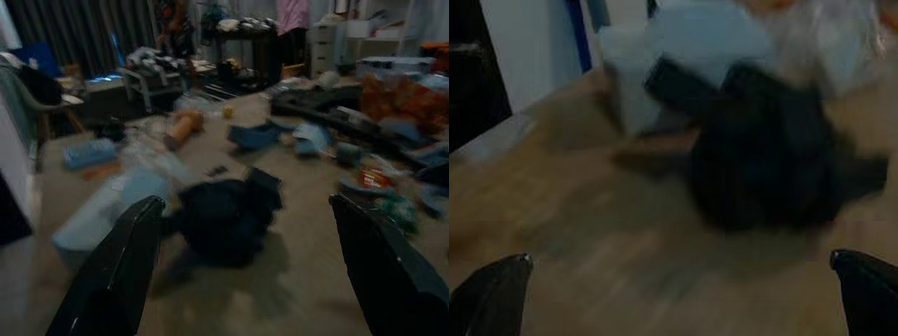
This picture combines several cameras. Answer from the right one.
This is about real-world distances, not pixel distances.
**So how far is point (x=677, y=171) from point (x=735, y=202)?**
6.0cm

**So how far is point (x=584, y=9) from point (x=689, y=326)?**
71.4cm

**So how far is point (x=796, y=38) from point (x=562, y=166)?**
20.3cm

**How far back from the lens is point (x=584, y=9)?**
84.8cm

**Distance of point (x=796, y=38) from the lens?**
40.2cm

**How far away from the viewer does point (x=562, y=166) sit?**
33.4cm

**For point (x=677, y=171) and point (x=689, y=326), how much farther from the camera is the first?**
9.0cm

